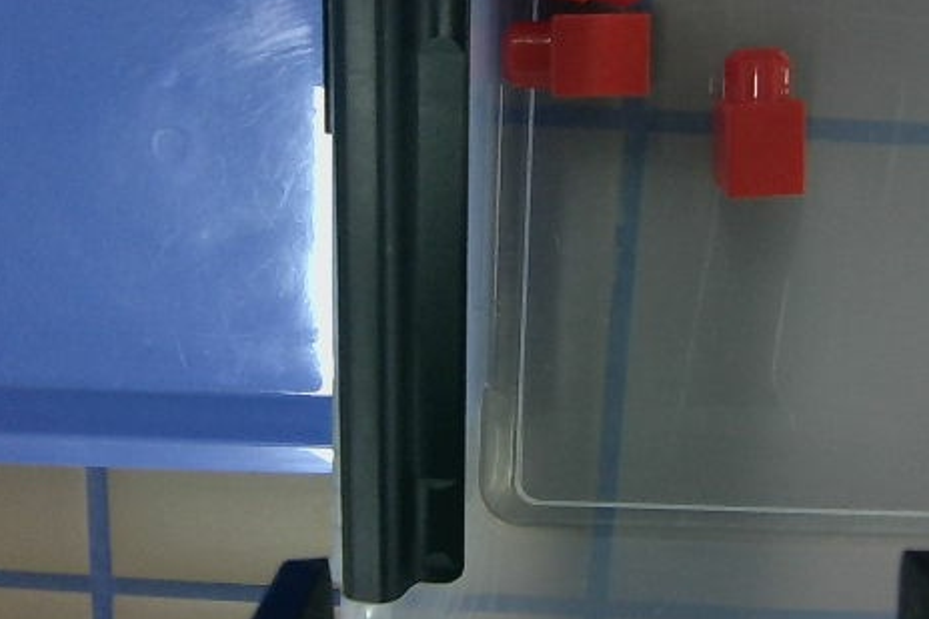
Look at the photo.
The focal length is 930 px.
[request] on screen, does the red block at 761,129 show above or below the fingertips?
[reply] Above.
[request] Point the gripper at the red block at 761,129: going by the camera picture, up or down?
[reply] Up.
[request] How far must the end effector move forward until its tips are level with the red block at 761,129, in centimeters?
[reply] 20.7cm.
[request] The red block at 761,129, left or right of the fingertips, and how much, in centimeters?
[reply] Right by 7.2cm.
